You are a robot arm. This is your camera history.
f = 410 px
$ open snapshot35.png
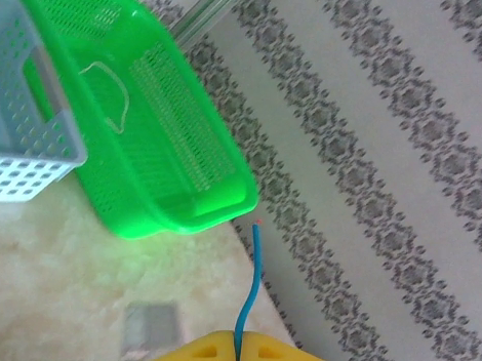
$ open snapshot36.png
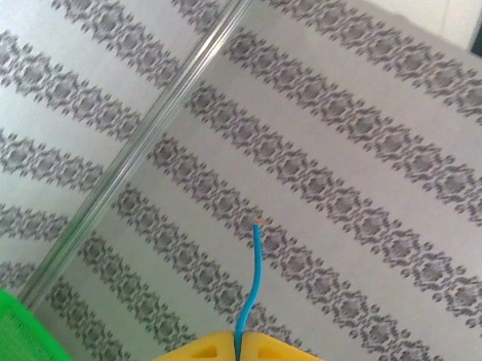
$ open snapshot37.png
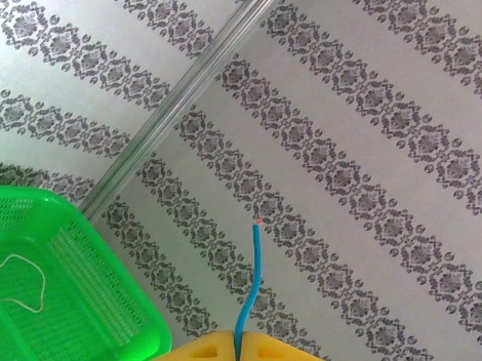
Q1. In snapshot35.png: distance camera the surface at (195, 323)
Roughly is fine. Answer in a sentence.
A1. The surface at (195, 323) has a depth from the camera of 19 inches.

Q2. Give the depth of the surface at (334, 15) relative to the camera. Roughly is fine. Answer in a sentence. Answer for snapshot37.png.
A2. The surface at (334, 15) appears at a camera distance of 30 inches.

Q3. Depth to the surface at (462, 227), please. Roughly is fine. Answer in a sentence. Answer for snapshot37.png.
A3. The camera is separated from the surface at (462, 227) by 25 inches.

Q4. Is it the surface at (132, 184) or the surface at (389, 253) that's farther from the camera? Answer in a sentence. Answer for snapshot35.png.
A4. Of the surface at (132, 184) and the surface at (389, 253), the more remote from the camera is the surface at (389, 253).

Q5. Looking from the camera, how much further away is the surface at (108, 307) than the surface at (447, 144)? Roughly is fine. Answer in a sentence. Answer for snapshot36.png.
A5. The depth of the surface at (108, 307) exceeds that of the surface at (447, 144) by 6 inches.

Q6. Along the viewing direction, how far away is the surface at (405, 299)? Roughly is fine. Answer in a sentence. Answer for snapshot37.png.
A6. The distance from the camera to the surface at (405, 299) comes out to 25 inches.

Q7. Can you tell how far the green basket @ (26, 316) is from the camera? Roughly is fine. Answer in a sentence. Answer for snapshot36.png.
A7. The green basket @ (26, 316) has a depth from the camera of 28 inches.

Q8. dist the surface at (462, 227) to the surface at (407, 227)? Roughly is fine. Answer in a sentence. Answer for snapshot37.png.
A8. The segment joining the surface at (462, 227) and the surface at (407, 227) has a length of 3 inches.

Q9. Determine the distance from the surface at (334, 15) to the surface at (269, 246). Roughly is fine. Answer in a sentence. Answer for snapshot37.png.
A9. The 3D distance between the surface at (334, 15) and the surface at (269, 246) comes to 17 inches.

